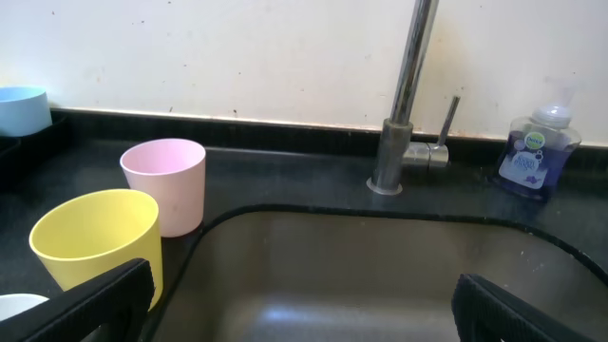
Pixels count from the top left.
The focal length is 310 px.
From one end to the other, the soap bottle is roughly 0.137 m.
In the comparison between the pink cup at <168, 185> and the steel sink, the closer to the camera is the pink cup.
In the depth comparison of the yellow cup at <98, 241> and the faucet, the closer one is the yellow cup.
